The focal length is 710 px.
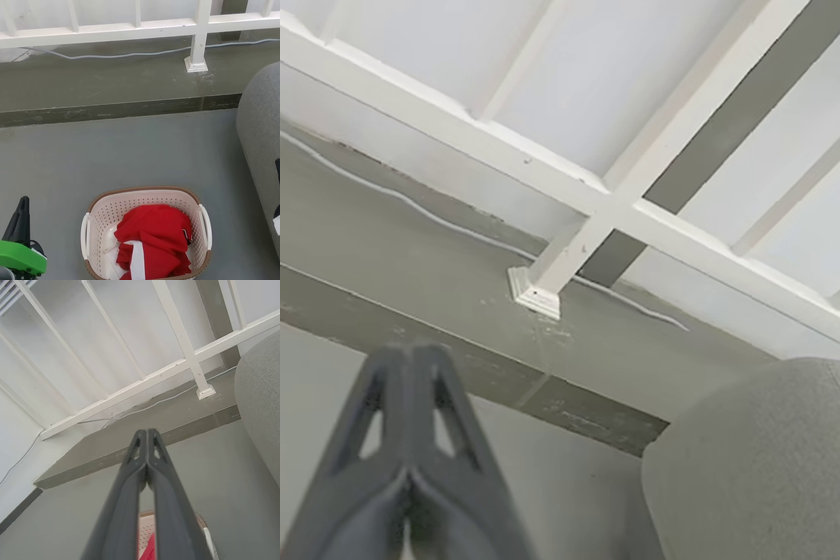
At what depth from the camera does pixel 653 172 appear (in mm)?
895

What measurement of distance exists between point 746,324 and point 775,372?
63.0cm

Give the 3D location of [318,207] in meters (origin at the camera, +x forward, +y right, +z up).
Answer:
(0.829, -0.289, 0.091)

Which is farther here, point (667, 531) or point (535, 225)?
point (535, 225)

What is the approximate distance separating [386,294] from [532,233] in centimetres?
41.5

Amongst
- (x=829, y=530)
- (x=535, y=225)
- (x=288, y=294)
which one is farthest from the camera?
(x=535, y=225)

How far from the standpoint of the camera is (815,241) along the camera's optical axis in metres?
1.231

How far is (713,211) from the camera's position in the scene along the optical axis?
1.224 metres

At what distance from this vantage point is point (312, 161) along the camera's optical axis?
0.903 meters

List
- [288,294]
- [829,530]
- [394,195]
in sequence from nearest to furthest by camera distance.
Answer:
[829,530]
[288,294]
[394,195]

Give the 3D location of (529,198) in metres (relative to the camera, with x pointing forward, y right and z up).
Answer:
(1.131, -0.049, 0.126)

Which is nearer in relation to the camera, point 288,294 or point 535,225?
point 288,294

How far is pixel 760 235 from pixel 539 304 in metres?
0.290

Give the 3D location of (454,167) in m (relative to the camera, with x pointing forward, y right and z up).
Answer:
(1.074, -0.158, 0.171)

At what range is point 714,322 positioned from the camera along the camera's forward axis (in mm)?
1325

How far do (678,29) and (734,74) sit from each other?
0.890 feet

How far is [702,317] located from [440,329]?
0.630 metres

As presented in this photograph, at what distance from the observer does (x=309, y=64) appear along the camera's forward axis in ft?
2.352

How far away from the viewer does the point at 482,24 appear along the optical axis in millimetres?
998

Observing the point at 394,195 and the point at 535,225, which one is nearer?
the point at 394,195

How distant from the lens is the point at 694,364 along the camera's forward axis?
1146mm

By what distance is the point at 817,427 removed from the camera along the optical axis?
0.656 m

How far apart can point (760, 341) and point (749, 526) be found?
2.520ft
